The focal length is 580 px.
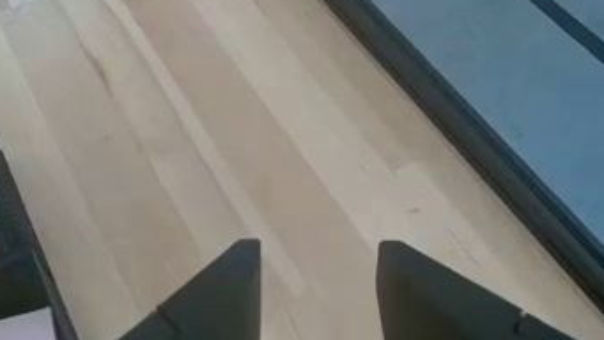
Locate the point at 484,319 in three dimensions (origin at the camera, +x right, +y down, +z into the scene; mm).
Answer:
(22, 18, 72)

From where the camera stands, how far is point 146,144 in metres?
0.381

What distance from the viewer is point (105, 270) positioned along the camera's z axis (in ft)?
1.089

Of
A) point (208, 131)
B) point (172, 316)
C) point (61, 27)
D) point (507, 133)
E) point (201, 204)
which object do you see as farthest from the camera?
point (507, 133)

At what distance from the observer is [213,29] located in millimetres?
443

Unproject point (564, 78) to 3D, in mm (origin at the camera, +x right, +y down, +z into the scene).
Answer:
(689, -240, 1561)

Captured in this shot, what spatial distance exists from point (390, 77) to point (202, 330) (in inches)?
15.01

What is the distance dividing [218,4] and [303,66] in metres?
0.091

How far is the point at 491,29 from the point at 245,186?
4.720 ft

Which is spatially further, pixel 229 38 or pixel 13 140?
pixel 229 38

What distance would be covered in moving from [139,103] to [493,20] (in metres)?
1.459

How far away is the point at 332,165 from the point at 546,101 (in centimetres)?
128.9

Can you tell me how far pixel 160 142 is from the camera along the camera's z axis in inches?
15.09

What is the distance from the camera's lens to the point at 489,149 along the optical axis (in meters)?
0.384

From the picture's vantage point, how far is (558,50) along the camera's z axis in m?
1.616

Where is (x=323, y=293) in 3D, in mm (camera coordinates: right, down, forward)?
(12, 71, 337)

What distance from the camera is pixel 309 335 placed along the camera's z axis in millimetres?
323

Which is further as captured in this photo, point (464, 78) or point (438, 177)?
point (464, 78)

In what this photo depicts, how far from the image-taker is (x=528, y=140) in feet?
4.724

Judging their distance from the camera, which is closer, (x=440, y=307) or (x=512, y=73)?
(x=440, y=307)

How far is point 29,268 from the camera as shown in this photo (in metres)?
0.294

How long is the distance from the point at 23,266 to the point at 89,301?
44mm

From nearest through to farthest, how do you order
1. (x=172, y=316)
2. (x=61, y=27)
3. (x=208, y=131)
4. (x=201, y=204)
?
(x=172, y=316), (x=201, y=204), (x=208, y=131), (x=61, y=27)
